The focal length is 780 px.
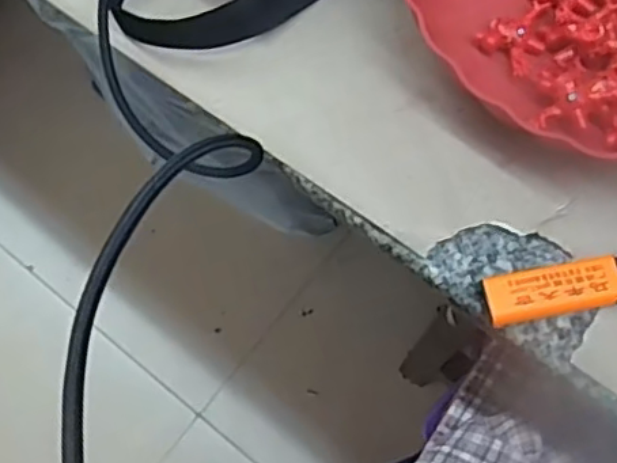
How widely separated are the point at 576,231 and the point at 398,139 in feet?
0.338

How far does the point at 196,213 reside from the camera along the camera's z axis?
114.7 cm

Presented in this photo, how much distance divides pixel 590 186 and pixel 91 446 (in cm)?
85.6

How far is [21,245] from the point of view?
1161mm

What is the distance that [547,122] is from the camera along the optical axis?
0.400 metres

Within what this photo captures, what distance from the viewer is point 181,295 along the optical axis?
116.6 cm

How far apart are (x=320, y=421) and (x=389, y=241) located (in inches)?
30.33

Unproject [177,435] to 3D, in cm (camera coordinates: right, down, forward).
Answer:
(-17.6, 27.4, 108.9)

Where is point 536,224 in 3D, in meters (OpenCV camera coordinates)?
(0.116, -0.004, 0.395)

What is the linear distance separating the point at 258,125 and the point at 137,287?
0.802m

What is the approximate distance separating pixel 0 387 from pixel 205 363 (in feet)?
0.911

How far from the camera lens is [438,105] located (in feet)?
1.387

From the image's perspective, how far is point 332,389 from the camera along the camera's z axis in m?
1.122

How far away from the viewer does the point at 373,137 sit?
41.4cm

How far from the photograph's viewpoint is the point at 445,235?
1.298ft

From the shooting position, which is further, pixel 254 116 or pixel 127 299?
pixel 127 299

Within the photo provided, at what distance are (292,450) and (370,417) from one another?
11.8 centimetres

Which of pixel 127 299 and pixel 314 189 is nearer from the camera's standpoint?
pixel 314 189

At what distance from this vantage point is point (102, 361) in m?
1.093

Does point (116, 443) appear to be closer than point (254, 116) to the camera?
No

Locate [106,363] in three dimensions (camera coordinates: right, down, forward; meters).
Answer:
(-0.274, 0.178, 1.094)
